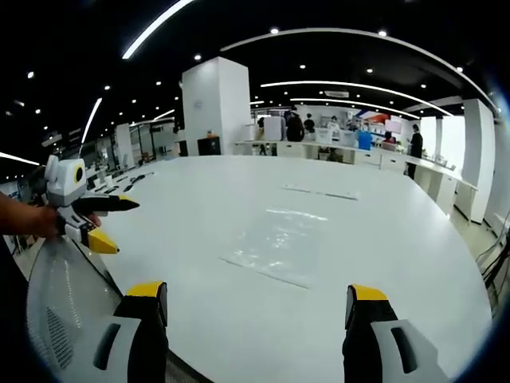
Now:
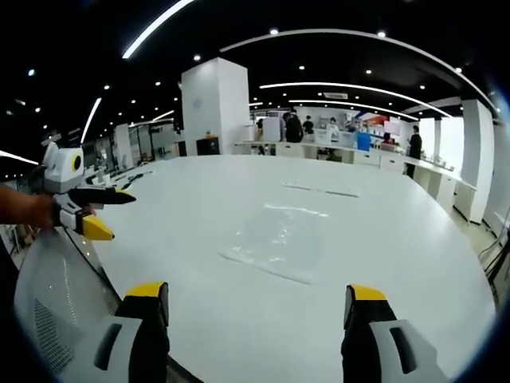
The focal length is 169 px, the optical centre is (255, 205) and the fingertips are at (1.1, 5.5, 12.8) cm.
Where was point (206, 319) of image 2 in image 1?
[207, 320]
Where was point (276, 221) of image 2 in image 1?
[276, 225]
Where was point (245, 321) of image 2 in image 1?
[246, 323]
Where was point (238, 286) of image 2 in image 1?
[239, 290]
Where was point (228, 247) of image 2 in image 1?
[229, 252]
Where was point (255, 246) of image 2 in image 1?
[256, 251]
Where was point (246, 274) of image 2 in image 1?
[247, 278]
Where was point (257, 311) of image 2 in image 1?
[258, 313]
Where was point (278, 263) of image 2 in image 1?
[278, 267]
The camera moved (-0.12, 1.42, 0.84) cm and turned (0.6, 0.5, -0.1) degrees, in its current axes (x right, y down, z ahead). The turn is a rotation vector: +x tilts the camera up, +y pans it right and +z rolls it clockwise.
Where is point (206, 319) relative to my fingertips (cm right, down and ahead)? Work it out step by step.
In image 1: (207, 320)
Lens distortion: too large to triangulate
Estimated depth ≈ 17.1 cm
Right of the camera ≈ -6.2 cm
Down from the camera ≈ 14.5 cm
From the fingertips = (right, down, depth) − fingertips = (-6.2, 14.5, 17.1) − (1.1, 5.5, 12.8) = (-7.3, 9.0, 4.3) cm
Between the fingers? no
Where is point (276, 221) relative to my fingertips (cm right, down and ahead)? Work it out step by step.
In image 1: (276, 225)
Lens distortion: small
Without the rotation = (276, 225) rotated by (-0.6, -0.5, 0.1) degrees = (274, 227)
Shift in y = 227 − 221 = 6 px, too small to triangulate
Estimated depth ≈ 38.8 cm
Right of the camera ≈ 4.7 cm
Down from the camera ≈ 3.8 cm
From the fingertips = (right, down, depth) − fingertips = (4.7, 3.8, 38.8) − (1.1, 5.5, 12.8) = (3.6, -1.7, 26.0) cm
Between the fingers? no
